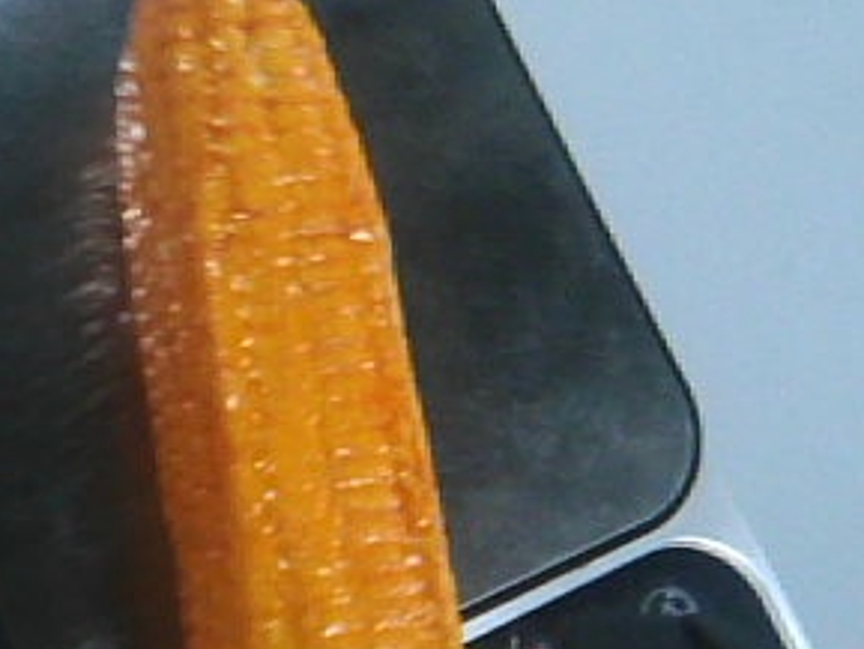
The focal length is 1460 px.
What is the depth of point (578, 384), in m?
0.27
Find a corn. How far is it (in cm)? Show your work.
Location: (264, 297)
Edge pixels: (148, 394), (408, 350)
Span in the image = sqrt((408 - 148)^2 + (394 - 350)^2) = 264 px
Real span ≈ 4.0 cm
Distance = focal length * real span / span in the image = 1460 * 4.0 / 264 = 22.1 cm
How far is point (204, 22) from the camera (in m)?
0.23
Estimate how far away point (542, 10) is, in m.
0.33
